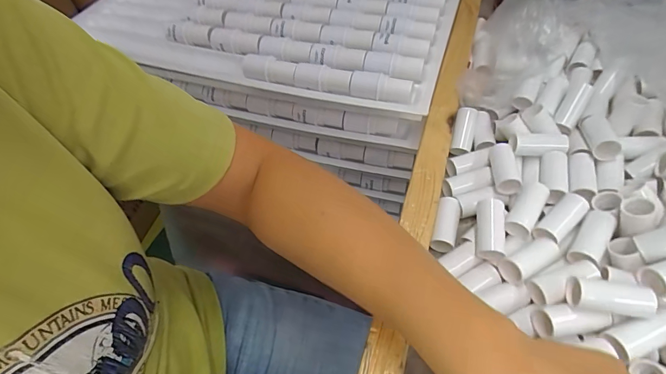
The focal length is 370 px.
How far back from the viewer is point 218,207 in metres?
0.29

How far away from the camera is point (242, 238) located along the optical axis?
690 mm

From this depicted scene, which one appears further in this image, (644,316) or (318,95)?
(318,95)

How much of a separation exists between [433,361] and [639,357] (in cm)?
15.0

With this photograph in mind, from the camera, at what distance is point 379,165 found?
1.414 feet

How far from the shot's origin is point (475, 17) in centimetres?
49.0

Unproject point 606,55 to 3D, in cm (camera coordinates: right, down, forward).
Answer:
(29.0, -14.0, 39.2)

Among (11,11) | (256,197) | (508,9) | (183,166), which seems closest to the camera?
(11,11)

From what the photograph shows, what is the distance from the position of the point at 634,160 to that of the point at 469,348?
0.27 m

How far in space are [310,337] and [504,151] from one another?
0.28 m

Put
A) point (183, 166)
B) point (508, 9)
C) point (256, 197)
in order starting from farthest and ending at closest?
point (508, 9)
point (256, 197)
point (183, 166)

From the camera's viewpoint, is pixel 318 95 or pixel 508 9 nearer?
pixel 318 95

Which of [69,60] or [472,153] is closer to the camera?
[69,60]

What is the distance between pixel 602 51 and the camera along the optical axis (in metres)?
0.40

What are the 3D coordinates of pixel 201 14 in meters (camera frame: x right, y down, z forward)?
(-0.154, -0.203, 0.435)

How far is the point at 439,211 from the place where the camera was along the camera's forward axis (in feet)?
1.06

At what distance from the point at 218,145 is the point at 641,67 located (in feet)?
1.31

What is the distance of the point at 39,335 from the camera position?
0.18 meters

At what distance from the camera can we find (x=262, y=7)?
429 mm

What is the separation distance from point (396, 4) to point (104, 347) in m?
0.41

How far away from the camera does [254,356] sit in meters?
0.39

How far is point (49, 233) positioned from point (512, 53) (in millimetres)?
435

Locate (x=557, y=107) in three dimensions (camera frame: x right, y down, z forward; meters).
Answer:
(0.221, -0.078, 0.364)
